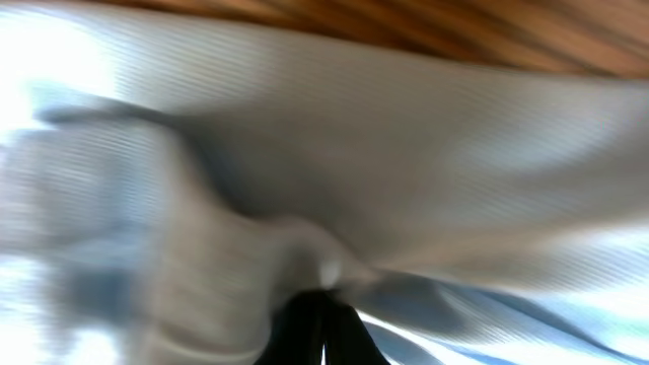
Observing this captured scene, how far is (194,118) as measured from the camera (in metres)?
0.09

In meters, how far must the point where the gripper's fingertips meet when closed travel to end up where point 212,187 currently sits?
0.05

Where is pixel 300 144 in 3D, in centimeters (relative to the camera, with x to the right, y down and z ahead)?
(-0.7, -1.0, 8.7)

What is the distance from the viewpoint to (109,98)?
0.09 m

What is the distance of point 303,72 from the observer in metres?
0.08

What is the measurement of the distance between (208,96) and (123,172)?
3.6 centimetres

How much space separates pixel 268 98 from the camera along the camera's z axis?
0.08 m

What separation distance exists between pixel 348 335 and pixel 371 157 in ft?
0.14

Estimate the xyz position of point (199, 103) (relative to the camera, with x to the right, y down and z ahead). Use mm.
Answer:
(-32, -20, 84)

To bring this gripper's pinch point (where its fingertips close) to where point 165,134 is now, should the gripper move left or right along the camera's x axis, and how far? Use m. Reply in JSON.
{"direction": "left", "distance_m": 0.043}

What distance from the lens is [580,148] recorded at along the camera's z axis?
3.13 inches

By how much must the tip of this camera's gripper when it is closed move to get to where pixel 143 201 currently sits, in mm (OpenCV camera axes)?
(-54, -28, 3)

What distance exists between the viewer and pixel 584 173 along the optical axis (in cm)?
8.1

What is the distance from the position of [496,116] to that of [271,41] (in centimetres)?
5.7

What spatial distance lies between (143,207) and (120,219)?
11mm

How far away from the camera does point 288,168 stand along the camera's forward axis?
0.296 feet

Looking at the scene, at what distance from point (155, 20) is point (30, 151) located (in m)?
0.06

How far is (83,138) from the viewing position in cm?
9.2

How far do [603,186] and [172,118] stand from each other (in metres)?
0.11

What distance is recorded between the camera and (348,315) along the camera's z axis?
72mm

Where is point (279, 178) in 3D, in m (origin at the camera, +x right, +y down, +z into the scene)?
(-0.013, -0.001, 0.092)
